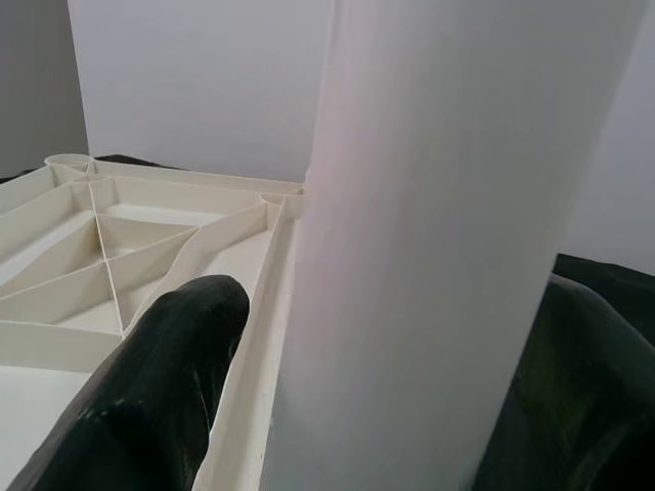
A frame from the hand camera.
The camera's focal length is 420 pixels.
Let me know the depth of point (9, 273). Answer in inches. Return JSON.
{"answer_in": 12}
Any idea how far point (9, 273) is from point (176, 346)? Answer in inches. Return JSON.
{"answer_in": 12}
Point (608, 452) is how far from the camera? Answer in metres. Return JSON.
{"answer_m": 0.06}
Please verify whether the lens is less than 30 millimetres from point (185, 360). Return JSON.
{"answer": false}
